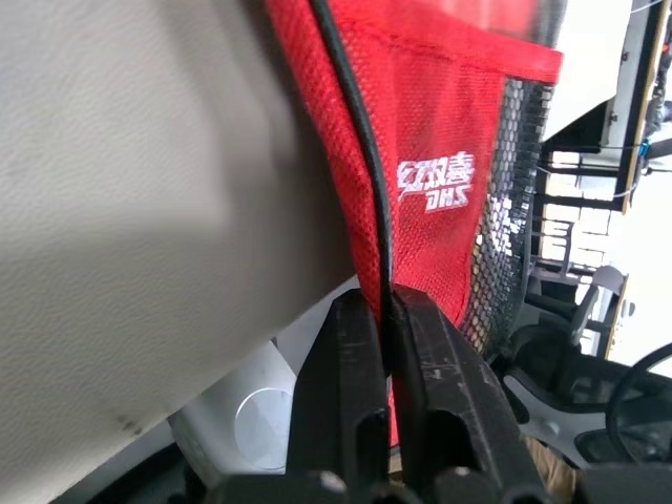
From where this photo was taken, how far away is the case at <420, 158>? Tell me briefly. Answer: About 4.5 in.
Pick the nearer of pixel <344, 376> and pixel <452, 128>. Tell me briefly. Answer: Pixel <344, 376>, by the look of it.
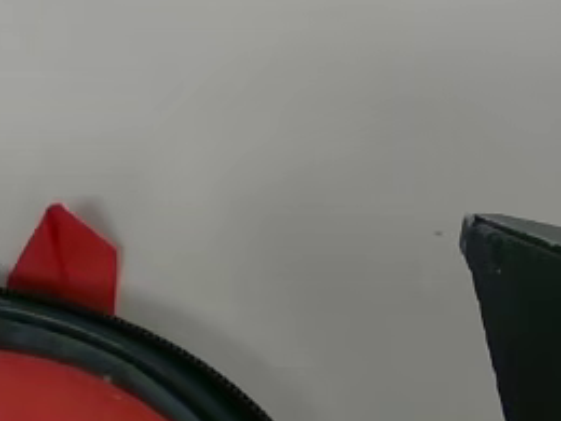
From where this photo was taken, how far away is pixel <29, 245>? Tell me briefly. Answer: About 7.7 in.
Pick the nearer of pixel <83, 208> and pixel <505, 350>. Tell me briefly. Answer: Pixel <505, 350>, by the look of it.
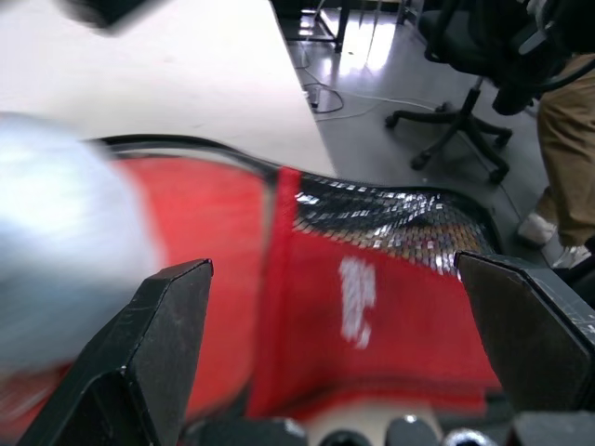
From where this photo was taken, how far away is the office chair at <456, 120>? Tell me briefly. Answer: About 49.6 in.
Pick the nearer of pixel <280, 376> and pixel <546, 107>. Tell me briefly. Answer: Pixel <280, 376>, by the look of it.
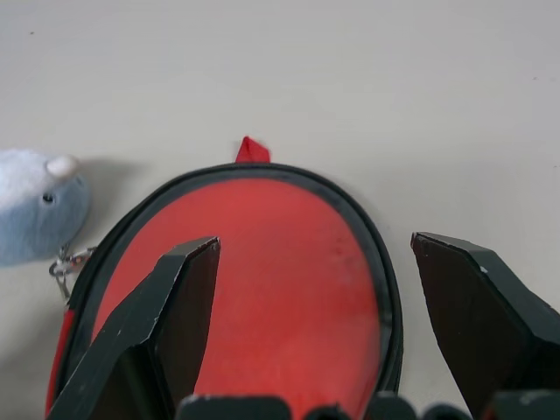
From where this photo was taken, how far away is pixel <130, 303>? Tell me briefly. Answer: About 2.6 in.
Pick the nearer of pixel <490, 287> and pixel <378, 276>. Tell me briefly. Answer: Pixel <490, 287>, by the look of it.
